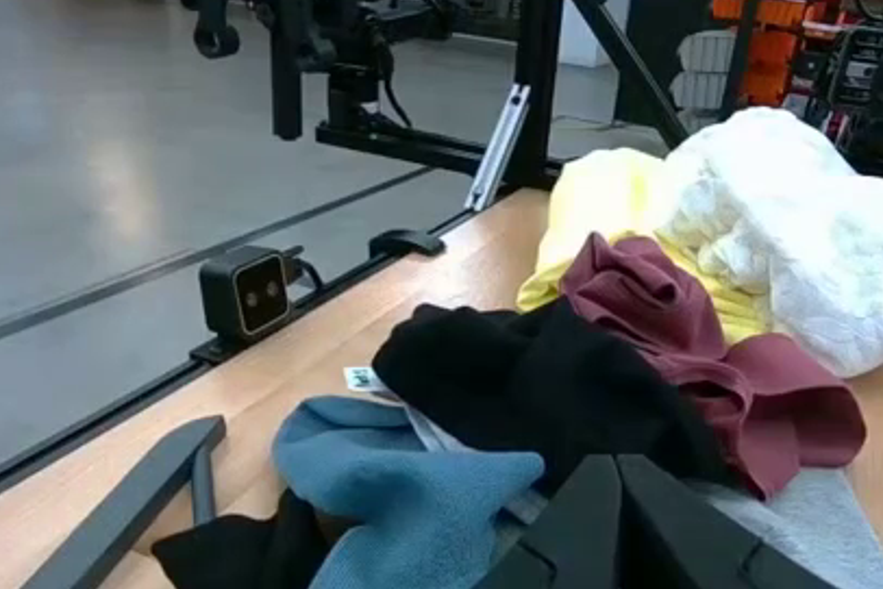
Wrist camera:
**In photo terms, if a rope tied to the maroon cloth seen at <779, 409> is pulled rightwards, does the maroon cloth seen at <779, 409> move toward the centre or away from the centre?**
away from the centre

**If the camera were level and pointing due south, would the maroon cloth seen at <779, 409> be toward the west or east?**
west

